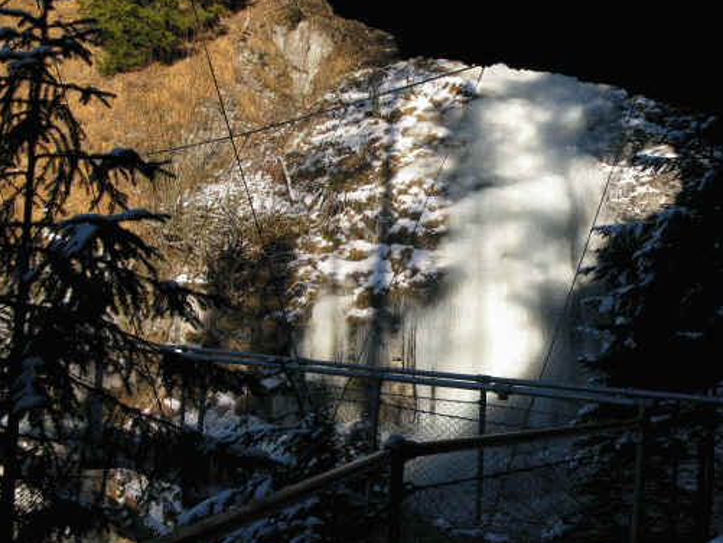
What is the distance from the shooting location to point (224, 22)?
18.6 meters

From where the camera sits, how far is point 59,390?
2.87 meters

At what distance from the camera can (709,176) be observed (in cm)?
483

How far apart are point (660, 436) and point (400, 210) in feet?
29.6

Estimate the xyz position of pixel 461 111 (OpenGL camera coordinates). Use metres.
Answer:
(2.50, 3.98, -14.66)

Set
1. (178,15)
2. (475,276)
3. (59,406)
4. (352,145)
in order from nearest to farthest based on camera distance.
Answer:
(59,406)
(475,276)
(352,145)
(178,15)

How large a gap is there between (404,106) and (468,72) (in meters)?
2.14

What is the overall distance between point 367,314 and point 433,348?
1.43m

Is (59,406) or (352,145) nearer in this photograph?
(59,406)

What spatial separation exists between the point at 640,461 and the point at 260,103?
1541 centimetres

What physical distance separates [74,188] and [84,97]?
12.3m

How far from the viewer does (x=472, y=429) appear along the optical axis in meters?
8.28

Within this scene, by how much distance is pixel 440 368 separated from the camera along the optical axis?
1043 centimetres

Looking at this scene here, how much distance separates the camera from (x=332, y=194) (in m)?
13.6

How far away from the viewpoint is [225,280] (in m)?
12.4

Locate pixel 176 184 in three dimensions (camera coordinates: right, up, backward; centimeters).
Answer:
(-429, 204, -1414)

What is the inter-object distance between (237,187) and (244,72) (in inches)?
189

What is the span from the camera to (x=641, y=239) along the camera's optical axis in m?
5.35

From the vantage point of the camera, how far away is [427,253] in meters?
12.1

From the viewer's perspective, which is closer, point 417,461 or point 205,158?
point 417,461

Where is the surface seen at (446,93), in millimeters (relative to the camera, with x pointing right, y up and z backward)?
(2222, 4632, -15261)

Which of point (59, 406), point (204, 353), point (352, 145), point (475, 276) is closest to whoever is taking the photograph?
point (59, 406)

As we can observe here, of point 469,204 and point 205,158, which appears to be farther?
point 205,158
